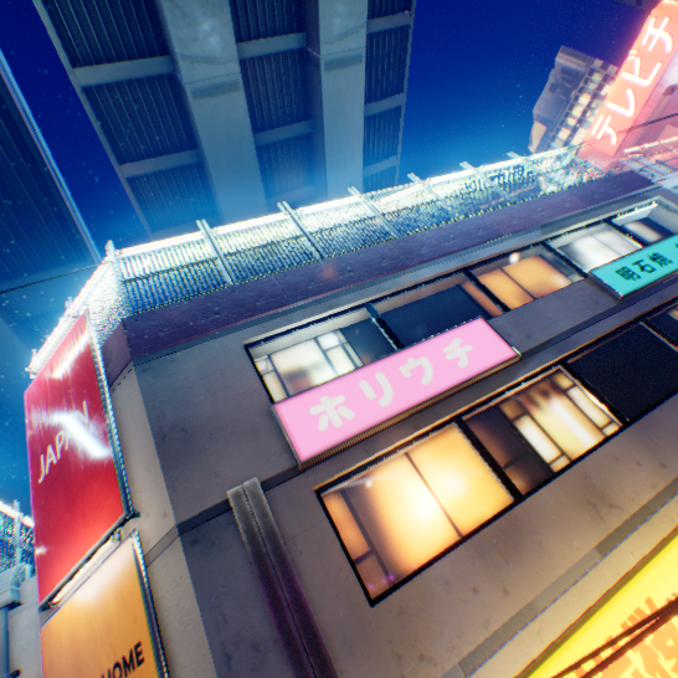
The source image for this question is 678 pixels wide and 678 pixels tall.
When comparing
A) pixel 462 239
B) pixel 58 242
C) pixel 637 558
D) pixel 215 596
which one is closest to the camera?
pixel 215 596

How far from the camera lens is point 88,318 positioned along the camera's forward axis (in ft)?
26.1

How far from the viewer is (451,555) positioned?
5449 millimetres

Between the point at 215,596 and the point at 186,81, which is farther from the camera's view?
the point at 186,81

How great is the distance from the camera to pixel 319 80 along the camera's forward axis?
16.2 metres

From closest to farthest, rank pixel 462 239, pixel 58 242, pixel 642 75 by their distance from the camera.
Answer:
pixel 462 239 < pixel 58 242 < pixel 642 75

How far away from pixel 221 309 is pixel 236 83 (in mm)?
11509

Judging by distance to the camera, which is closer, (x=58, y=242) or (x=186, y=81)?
(x=186, y=81)

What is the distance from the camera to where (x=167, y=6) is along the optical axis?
12271 mm

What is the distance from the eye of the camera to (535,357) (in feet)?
25.3

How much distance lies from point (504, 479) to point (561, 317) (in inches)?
162

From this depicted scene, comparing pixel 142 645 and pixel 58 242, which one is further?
pixel 58 242

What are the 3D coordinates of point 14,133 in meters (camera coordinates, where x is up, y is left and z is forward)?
(7.91, 12.40, 15.28)

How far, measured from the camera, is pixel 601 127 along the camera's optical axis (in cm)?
4222

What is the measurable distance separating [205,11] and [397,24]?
907cm

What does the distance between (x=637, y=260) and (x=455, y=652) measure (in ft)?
32.2

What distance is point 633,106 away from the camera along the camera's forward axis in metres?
38.8

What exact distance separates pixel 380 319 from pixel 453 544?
4224 mm

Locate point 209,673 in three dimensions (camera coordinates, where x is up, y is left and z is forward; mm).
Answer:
(-3732, 1438, 4660)

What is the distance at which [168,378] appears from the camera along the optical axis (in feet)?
22.6

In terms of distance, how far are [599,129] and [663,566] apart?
51.7 metres

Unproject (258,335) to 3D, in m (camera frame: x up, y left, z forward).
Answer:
(0.08, 1.50, 7.59)

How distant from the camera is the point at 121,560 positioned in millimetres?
5678
